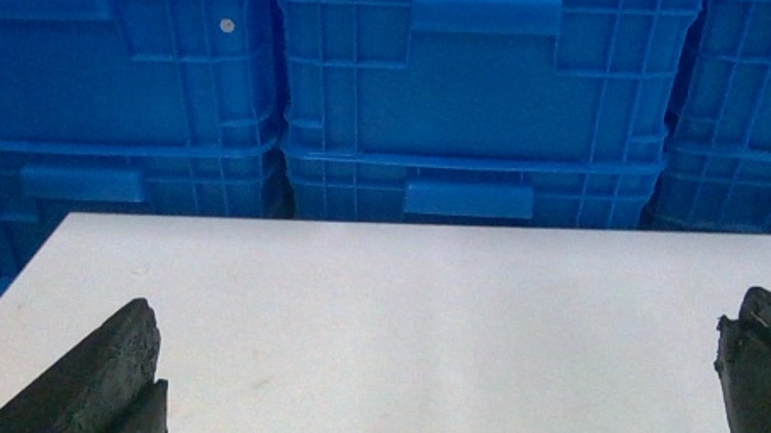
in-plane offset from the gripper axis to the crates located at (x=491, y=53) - Right: 6.9 cm and down: 11.1 cm.
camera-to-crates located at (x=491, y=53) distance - 50.5 cm.
